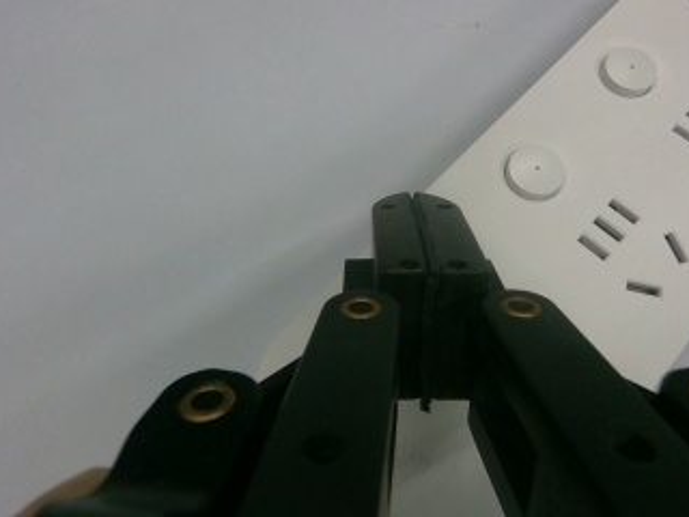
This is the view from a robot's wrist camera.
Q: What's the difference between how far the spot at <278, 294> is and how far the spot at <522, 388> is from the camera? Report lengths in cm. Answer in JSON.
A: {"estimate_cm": 8.2}
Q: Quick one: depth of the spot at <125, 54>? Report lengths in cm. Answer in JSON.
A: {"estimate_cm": 18.3}
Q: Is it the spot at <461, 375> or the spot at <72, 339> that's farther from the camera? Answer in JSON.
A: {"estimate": "spot at <72, 339>"}
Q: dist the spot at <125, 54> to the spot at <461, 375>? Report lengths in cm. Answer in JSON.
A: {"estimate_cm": 17.4}
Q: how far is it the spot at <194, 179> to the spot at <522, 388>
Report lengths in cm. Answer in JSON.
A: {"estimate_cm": 13.1}
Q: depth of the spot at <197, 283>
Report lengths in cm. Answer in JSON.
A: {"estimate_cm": 14.8}
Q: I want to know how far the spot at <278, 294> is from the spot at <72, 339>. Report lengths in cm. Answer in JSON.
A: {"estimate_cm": 6.3}
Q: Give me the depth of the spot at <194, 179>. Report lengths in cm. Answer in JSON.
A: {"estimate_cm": 16.1}
